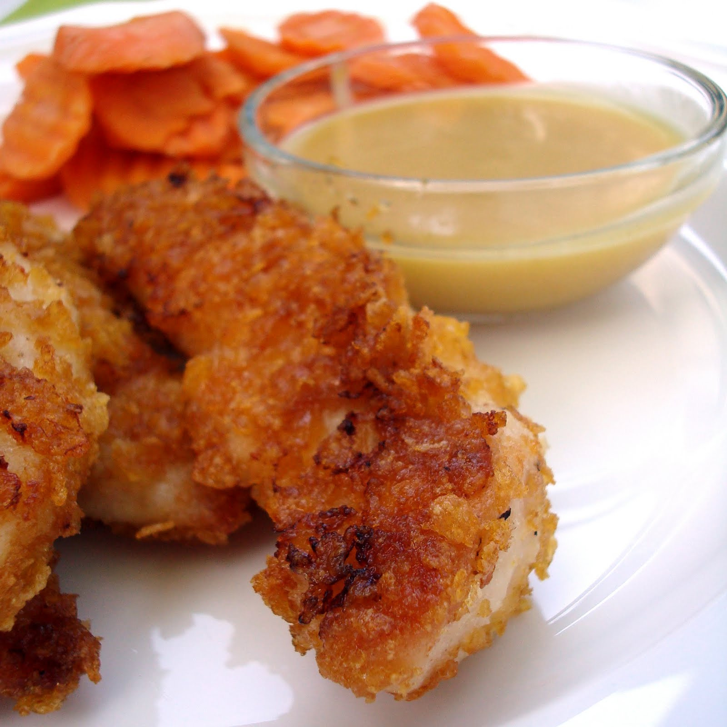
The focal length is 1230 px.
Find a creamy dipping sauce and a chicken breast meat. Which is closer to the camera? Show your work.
Creamy dipping sauce: pixel (494, 215), depth ≈ 21.4 cm
Chicken breast meat: pixel (340, 427), depth ≈ 16.9 cm
Depths: 16.9 < 21.4
Closer to the camera: chicken breast meat
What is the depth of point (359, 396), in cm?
17.2
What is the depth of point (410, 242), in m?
0.220
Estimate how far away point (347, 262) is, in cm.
18.6
